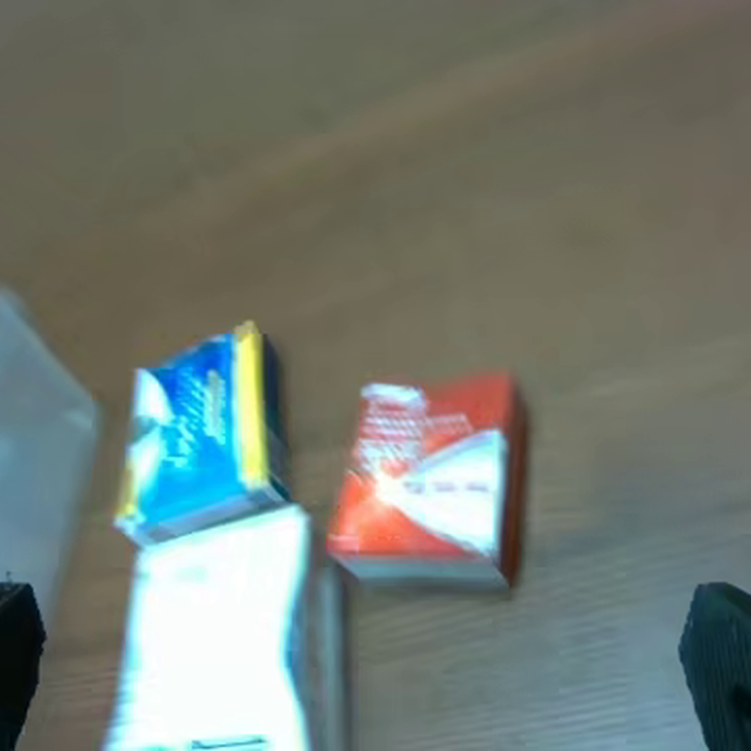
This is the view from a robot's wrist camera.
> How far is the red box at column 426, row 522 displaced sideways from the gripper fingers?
1.1 in to the right.
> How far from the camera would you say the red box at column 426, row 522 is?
10.5 in.
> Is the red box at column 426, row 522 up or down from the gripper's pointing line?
Down.
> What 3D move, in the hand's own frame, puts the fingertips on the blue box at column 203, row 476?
2.9 in to the left, 4.5 in down, 8.2 in forward.
